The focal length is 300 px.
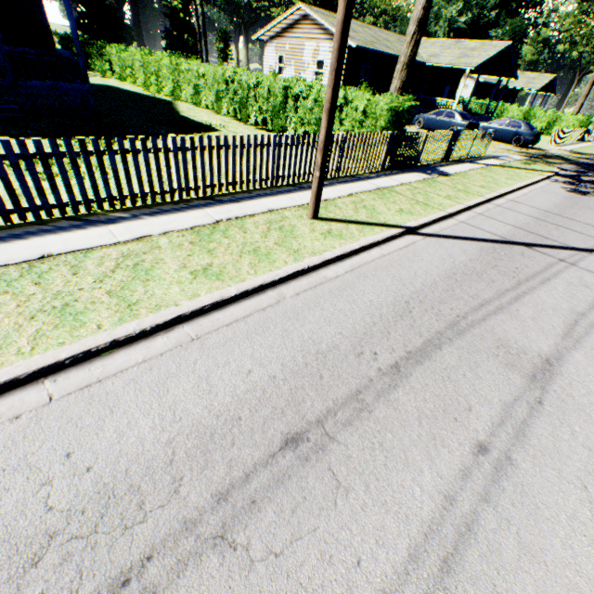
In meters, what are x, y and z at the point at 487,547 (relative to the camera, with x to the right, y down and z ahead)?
(1.39, 1.82, 2.17)

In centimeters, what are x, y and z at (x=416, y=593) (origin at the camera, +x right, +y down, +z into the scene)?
(77, 192, 192)

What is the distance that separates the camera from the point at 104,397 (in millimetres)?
2754

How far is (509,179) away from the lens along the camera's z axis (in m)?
12.0

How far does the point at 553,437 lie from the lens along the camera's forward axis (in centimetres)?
295

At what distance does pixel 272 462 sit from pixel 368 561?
3.04ft

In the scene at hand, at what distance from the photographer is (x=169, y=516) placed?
2100 mm

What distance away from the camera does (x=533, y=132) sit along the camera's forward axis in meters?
21.0

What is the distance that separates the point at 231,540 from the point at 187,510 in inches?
14.8

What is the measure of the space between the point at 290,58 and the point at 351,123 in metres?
21.1

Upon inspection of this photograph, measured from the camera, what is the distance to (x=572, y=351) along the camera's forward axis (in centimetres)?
405

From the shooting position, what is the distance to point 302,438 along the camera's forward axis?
8.71ft

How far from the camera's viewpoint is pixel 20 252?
13.8ft

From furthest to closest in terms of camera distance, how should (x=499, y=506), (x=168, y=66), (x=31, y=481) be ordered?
(x=168, y=66) → (x=499, y=506) → (x=31, y=481)

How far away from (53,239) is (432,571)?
19.6 feet

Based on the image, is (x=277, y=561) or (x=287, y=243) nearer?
(x=277, y=561)

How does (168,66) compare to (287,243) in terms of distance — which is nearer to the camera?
(287,243)

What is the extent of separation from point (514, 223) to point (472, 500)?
815cm

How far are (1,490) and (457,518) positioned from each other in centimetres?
336

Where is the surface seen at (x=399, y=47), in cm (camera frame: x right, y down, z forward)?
(911, -2213, 2638)

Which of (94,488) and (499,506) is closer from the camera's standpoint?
(94,488)

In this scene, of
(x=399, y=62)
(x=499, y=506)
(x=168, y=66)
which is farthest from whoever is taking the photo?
(x=168, y=66)

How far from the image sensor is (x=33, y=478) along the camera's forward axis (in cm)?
219
